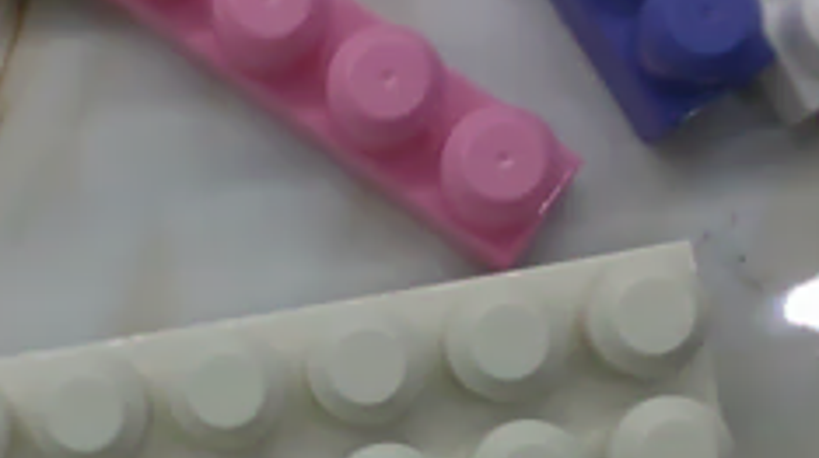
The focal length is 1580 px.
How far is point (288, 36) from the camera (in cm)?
35.3
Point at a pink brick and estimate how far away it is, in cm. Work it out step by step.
Position in the image: (456, 152)
Edges: (282, 117), (359, 9)
Size in pixels = √((359 − 282)² + (117 − 9)²) = 133 px
True size ≈ 3.0 cm
Distance from the camera = focal length × true size / size in pixels = 1580 × 3.0 / 133 = 35.6 cm
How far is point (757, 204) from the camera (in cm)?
39.0
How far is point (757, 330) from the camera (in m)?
0.390
